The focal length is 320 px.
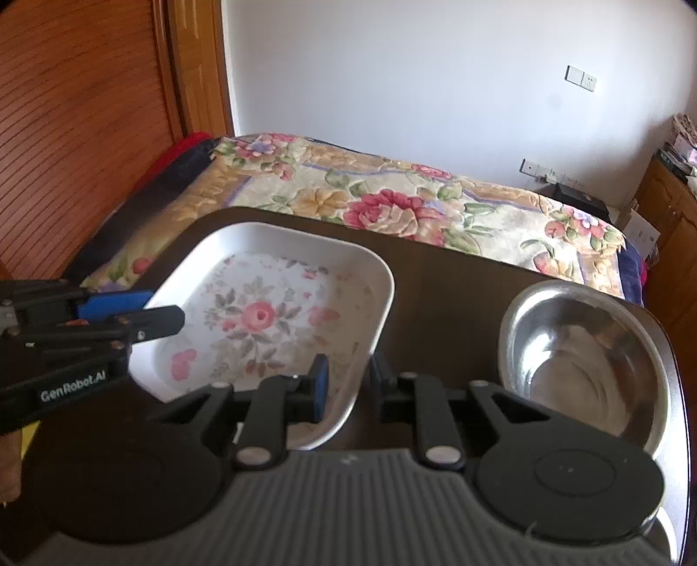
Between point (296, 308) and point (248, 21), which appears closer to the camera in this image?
point (296, 308)

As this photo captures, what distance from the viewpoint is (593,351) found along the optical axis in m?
0.15

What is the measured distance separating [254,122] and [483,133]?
1269mm

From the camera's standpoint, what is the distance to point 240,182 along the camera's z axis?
2.560ft

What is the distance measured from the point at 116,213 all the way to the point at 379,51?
1290 millimetres

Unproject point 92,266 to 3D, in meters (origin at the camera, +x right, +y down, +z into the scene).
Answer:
(-0.539, -0.043, 0.502)

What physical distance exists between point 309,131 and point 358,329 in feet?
5.68

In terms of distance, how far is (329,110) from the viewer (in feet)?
4.94

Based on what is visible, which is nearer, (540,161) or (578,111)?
(578,111)

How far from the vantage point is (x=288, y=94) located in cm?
148.6

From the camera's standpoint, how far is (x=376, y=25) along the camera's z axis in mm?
1114

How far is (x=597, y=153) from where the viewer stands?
115.7 cm

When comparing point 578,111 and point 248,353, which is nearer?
point 248,353

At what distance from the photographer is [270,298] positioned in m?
0.17

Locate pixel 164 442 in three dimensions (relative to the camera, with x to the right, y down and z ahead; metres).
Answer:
(-0.038, 0.031, 0.051)

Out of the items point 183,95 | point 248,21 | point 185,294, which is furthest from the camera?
point 248,21

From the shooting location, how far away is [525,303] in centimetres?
15.1

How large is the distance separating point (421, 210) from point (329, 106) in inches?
41.67

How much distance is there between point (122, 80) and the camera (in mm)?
503

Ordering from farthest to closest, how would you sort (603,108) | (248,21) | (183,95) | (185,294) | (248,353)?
(248,21) → (603,108) → (183,95) → (185,294) → (248,353)

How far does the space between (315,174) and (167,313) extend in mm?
779

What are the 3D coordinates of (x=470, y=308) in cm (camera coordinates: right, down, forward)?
(7.0, 1.3, 18.9)

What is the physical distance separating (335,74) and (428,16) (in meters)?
0.55
